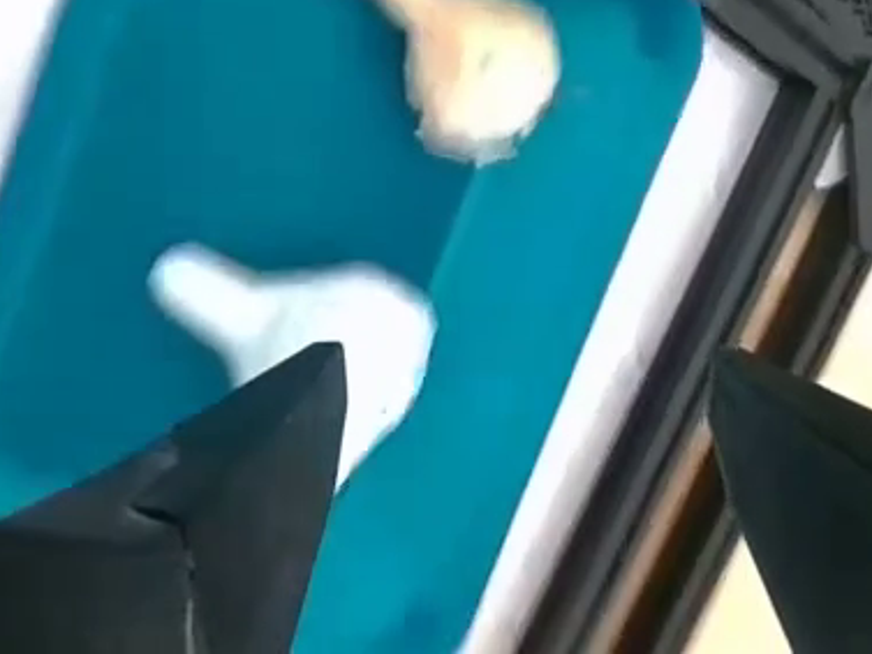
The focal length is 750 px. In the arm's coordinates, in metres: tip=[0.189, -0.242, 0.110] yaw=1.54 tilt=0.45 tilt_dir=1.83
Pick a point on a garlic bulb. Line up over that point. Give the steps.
Garlic bulb: pixel (484, 65)
Where the gripper would land: (326, 221)
Error right in the image ~ 0.030 m
Error up in the image ~ 0.042 m
Image right, in the arm's axes = (cos(yaw), sin(yaw)) = (cos(1.54), sin(1.54)) = (0.031, 1.000)
Image up, in the arm's axes = (-sin(yaw), cos(yaw)) = (-1.000, 0.031)
Move = error right * image right + error up * image up = 0.030 * (0.031, 1.000) + 0.042 * (-1.000, 0.031) = (-0.041, 0.031) m
New position = tip + move = (0.189, -0.242) + (-0.041, 0.031) = (0.148, -0.211) m
Length of the move = sqrt((-0.041)**2 + 0.031**2) = 0.051 m
Lined up before the move (within 0.02 m)? 0.051 >= 0.02, so no
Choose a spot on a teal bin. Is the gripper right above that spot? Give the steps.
Teal bin: pixel (216, 135)
Where the gripper would land: (326, 221)
Error right in the image ~ -0.028 m
Error up in the image ~ 0.025 m
Image right, in the arm's axes = (cos(yaw), sin(yaw)) = (cos(1.54), sin(1.54)) = (0.031, 1.000)
Image up, in the arm's axes = (-sin(yaw), cos(yaw)) = (-1.000, 0.031)
Move = error right * image right + error up * image up = -0.028 * (0.031, 1.000) + 0.025 * (-1.000, 0.031) = (-0.026, -0.027) m
New position = tip + move = (0.189, -0.242) + (-0.026, -0.027) = (0.163, -0.269) m
Length of the move = sqrt((-0.026)**2 + (-0.027)**2) = 0.037 m
Lined up (within 0.02 m)? 0.037 >= 0.02, so no
